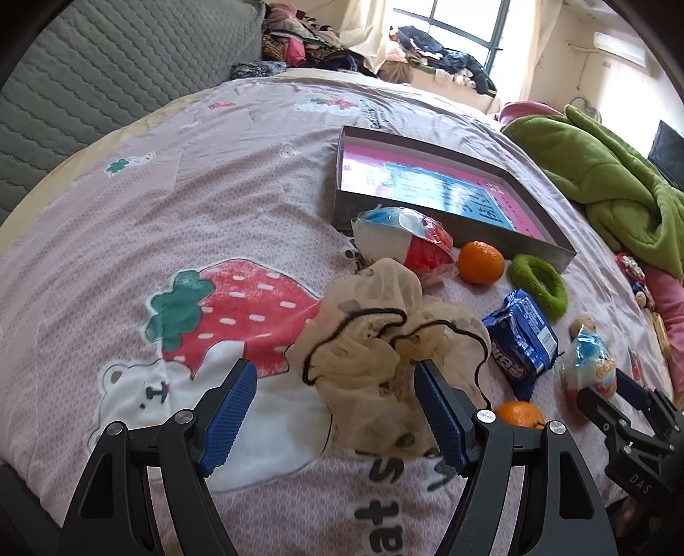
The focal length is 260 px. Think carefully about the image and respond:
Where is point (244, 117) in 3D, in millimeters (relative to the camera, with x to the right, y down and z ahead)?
(-170, -321, 381)

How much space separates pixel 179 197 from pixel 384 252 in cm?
20.3

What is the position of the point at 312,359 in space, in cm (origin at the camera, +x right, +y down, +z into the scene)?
(-1.0, 2.4, 9.6)

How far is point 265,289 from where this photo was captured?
6.21 inches

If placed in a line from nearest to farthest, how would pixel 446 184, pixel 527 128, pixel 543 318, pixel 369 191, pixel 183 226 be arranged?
1. pixel 543 318
2. pixel 183 226
3. pixel 369 191
4. pixel 446 184
5. pixel 527 128

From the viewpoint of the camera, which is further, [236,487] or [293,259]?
[293,259]

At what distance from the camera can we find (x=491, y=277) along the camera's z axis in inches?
7.18

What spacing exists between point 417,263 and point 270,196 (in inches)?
6.04

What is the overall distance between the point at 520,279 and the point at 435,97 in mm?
1475

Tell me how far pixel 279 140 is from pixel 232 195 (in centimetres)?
15.2

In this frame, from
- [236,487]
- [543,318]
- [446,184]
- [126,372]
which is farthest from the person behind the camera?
[446,184]

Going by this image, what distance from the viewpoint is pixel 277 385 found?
127mm

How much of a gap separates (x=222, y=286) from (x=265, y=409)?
3.10 inches

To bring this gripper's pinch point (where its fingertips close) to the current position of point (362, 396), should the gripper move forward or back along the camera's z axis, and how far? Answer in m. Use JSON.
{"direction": "back", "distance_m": 0.033}

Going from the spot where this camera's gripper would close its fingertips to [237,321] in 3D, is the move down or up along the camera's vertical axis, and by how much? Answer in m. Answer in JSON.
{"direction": "up", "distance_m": 0.019}

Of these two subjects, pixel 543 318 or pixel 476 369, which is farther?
pixel 543 318

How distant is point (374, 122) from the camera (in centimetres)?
45.4

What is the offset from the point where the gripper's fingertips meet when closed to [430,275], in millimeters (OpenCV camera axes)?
(58, -46, 28)

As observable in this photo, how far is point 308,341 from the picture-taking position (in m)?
0.097

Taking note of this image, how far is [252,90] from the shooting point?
1.736 ft

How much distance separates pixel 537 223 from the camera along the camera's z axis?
0.292 meters

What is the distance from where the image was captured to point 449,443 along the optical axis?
71 millimetres

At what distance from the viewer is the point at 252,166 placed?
0.259 meters

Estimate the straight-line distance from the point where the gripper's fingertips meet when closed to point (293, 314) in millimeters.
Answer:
38

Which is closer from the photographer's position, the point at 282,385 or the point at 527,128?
the point at 282,385

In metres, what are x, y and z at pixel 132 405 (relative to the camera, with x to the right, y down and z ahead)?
(-0.112, 0.061, 0.102)

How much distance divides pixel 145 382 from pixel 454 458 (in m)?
0.150
